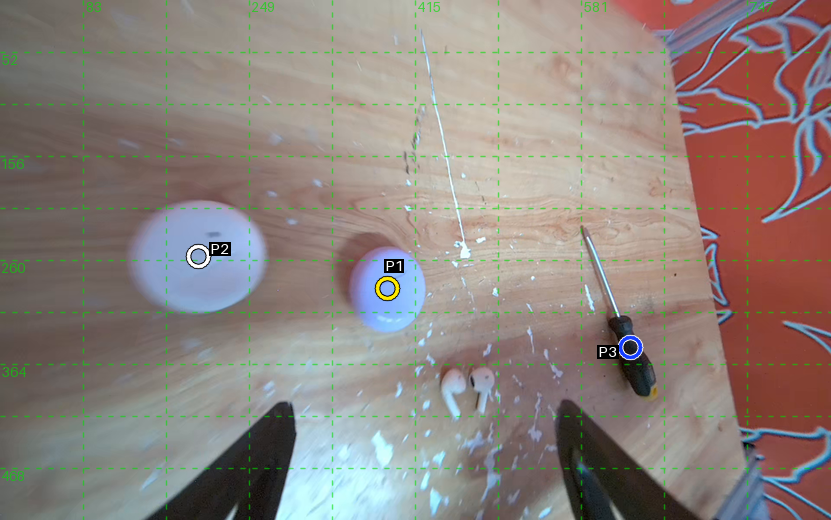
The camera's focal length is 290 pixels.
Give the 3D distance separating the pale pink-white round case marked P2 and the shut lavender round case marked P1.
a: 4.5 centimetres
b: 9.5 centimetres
b: 9.5 centimetres
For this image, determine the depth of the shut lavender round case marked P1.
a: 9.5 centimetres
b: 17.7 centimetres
b: 17.7 centimetres
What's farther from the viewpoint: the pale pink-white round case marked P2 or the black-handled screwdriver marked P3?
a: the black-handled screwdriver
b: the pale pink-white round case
a: the black-handled screwdriver
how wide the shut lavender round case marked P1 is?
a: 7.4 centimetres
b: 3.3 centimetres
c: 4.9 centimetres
c: 4.9 centimetres
